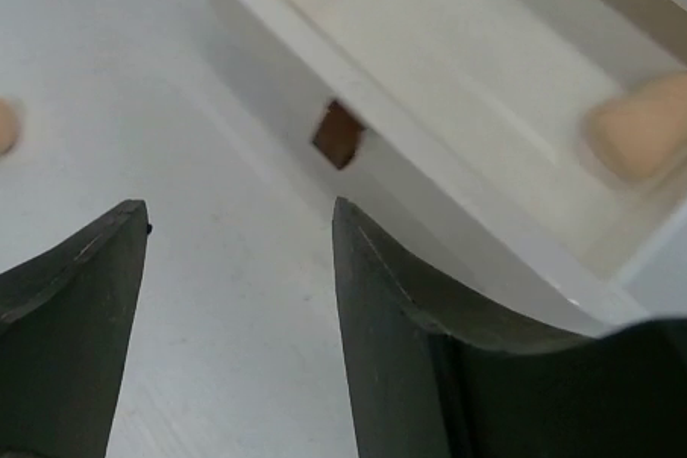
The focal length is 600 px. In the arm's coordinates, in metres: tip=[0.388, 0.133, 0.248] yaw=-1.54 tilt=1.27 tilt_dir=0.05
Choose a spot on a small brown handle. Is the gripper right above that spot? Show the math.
Small brown handle: at (340, 132)
Spot straight below the gripper: (283, 317)
Offset right in the picture ≈ 0.032 m
Offset up in the picture ≈ 0.066 m
Picture right, in the arm's axes = (cos(yaw), sin(yaw)) = (cos(-1.54), sin(-1.54)) = (0.031, -1.000)
Picture up, in the arm's axes = (-sin(yaw), cos(yaw)) = (1.000, 0.031)
Move = offset right · picture right + offset up · picture up = 0.032 · (0.031, -1.000) + 0.066 · (1.000, 0.031) = (0.067, -0.030) m
New position = tip + move = (0.388, 0.133) + (0.067, -0.030) = (0.455, 0.103) m
Distance to move = √(0.067² + (-0.030)²) = 0.073 m
Lined up (within 0.02 m)? 0.073 ≥ 0.02, so no
